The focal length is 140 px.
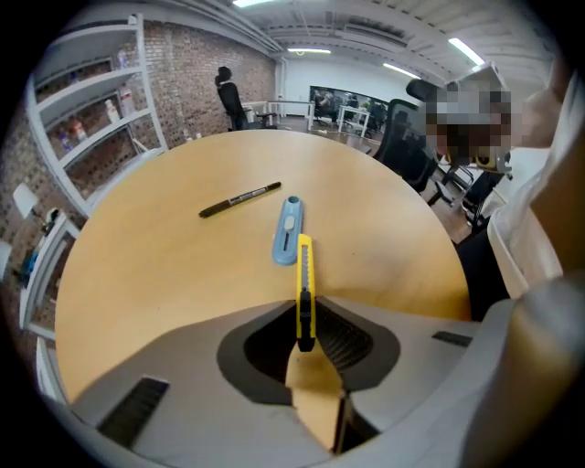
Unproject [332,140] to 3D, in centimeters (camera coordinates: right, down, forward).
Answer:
(10.5, -31.4, 43.3)

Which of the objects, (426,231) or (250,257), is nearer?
(250,257)

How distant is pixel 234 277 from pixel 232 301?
0.083ft

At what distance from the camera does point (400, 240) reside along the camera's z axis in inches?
6.93

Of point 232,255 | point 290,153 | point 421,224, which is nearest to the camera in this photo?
point 232,255

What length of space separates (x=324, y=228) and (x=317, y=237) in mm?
18

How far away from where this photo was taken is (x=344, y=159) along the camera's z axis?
1.085 feet

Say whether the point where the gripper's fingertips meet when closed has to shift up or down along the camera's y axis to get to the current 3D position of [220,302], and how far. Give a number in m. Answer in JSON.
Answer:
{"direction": "down", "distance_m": 0.020}

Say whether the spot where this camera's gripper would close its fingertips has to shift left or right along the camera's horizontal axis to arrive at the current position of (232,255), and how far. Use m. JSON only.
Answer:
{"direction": "left", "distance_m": 0.090}

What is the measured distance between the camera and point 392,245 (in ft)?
0.559

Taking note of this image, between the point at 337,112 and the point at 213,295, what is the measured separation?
492.7cm

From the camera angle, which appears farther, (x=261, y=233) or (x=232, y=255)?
(x=261, y=233)

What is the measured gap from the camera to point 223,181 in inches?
9.47

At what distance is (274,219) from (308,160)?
0.667 feet

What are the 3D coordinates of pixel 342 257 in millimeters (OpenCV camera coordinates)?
(47, 34, 157)

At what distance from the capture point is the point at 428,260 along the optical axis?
6.13 inches

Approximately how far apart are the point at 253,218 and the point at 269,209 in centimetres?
2.7

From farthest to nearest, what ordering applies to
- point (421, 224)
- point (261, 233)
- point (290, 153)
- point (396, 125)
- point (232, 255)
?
point (396, 125), point (290, 153), point (421, 224), point (261, 233), point (232, 255)

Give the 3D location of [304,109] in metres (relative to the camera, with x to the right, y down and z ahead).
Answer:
(0.077, -4.038, 3.780)

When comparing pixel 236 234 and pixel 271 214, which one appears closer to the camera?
pixel 236 234

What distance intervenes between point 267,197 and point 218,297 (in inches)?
6.17

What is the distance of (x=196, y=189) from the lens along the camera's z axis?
0.222m

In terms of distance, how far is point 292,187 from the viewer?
0.772 ft

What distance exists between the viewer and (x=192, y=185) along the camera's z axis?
9.11 inches

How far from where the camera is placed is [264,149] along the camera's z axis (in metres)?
0.347

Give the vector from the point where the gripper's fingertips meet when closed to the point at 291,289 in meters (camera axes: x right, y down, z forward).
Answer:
(-0.019, 0.008, 0.021)

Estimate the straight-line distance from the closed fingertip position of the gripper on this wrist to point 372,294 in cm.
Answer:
7.2
